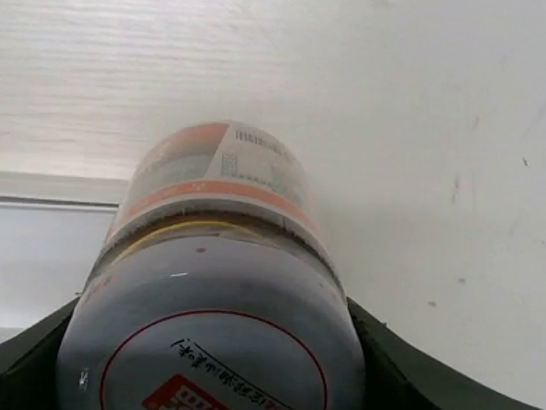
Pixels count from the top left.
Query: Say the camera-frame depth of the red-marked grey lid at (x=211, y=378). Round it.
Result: 10 centimeters.
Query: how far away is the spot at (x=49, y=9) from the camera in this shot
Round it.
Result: 28 centimeters.
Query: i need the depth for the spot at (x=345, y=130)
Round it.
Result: 31 centimeters.
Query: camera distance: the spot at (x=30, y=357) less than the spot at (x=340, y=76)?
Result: Yes.
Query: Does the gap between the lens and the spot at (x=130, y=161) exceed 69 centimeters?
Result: No.
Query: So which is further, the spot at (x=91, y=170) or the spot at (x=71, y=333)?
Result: The spot at (x=91, y=170).
